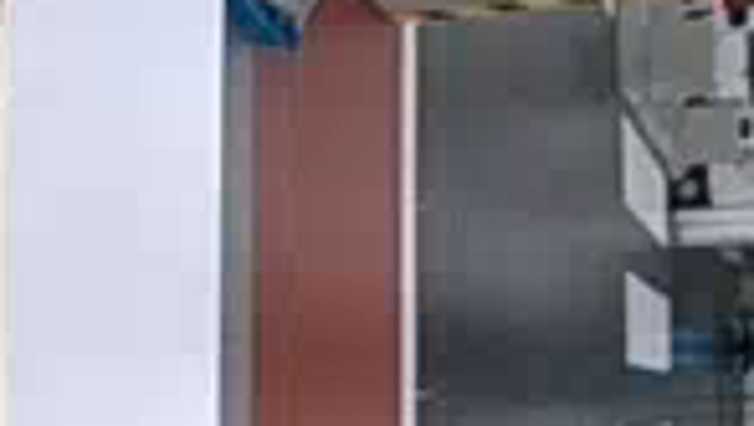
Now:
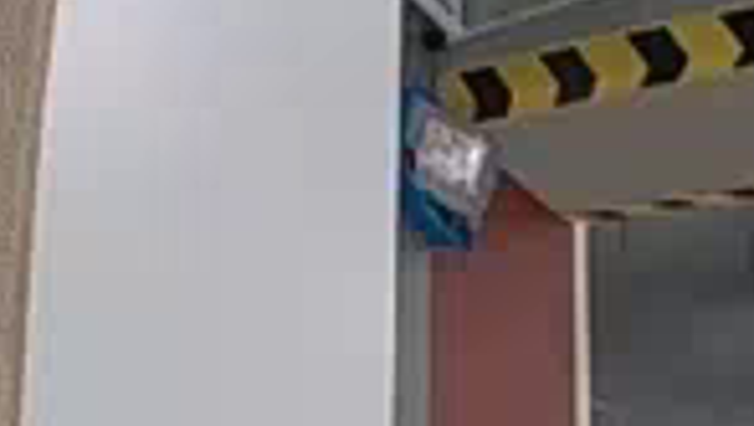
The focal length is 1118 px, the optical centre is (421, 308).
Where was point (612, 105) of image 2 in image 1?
out of view
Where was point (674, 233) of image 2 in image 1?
[502, 34]
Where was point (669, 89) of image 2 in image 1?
out of view
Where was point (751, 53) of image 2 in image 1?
out of view
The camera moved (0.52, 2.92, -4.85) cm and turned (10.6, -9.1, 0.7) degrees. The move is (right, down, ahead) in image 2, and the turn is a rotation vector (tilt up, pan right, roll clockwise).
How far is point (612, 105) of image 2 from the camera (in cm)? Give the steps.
Same point in image 1: out of view, so can't triangulate
Depth by eye ≈ 233.4 cm
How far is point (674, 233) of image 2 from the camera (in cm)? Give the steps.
Same point in image 1: (502, 34)
Lens distortion: small
Without the rotation = (502, 34) rotated by (-10.6, 9.1, -0.7) degrees = (678, 241)
Parallax in y = 241 − 233 = 8 px, too small to triangulate
Depth by eye ≈ 418.6 cm
